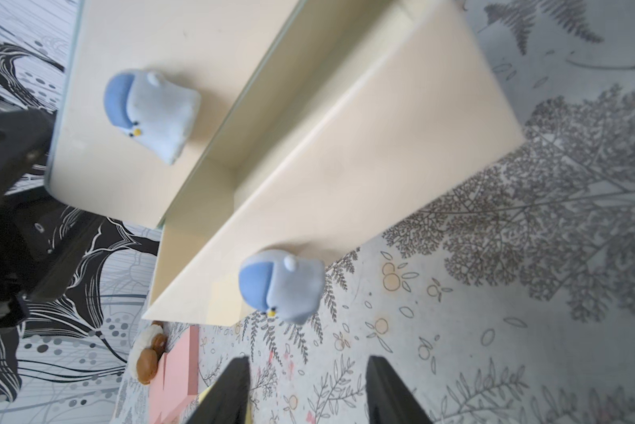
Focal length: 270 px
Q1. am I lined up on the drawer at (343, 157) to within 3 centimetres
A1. No.

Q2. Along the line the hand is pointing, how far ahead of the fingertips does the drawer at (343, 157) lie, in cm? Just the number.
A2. 1.8

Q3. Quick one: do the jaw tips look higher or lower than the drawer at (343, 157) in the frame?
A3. Lower.

